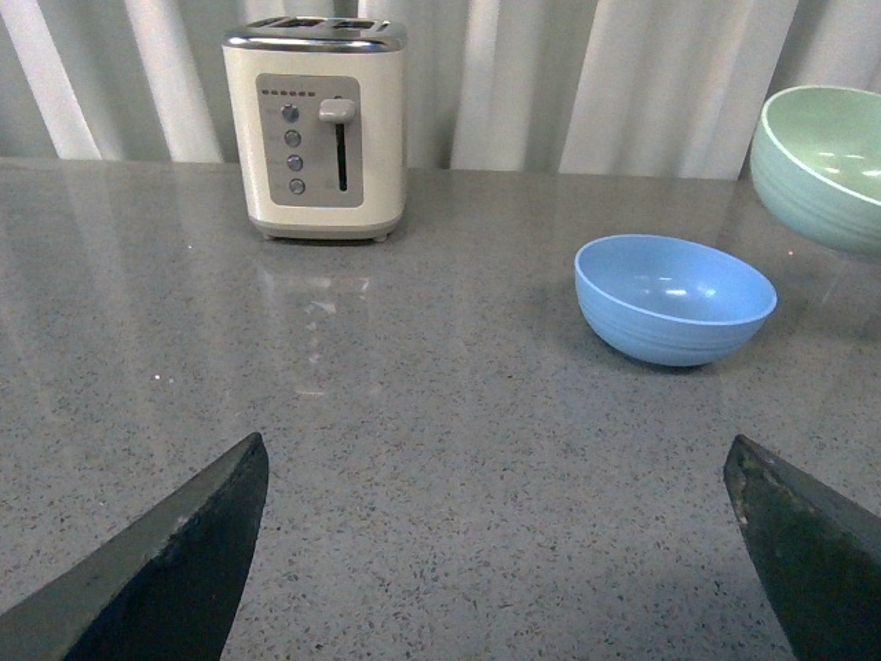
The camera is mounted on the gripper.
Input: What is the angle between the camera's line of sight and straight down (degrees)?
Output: Around 58 degrees
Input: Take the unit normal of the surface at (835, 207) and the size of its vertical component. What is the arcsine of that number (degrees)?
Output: Around 28 degrees
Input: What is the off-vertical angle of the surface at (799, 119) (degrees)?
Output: Around 4 degrees
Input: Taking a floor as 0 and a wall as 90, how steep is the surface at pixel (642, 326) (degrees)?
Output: Around 73 degrees
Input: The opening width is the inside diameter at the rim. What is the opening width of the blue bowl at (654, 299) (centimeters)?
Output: Around 13 cm
